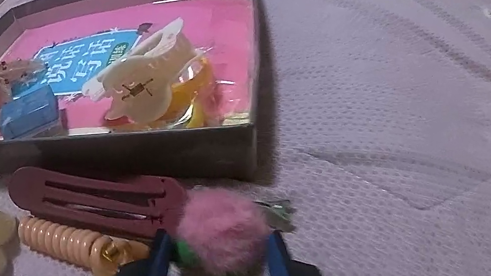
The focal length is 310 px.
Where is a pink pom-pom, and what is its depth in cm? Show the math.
Position in the image: (222, 226)
Opposite edges: (181, 220), (264, 246)
Span in pixels = sqrt((264 - 181)**2 + (246 - 220)**2) = 87 px
Real span ~ 3.5 cm
Distance = focal length * real span / span in pixels = 310 * 3.5 / 87 = 12.5 cm
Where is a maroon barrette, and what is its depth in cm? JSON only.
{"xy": [134, 208], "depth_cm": 14.0}
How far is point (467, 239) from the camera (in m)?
0.118
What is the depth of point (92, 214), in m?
0.146
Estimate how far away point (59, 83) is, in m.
0.224
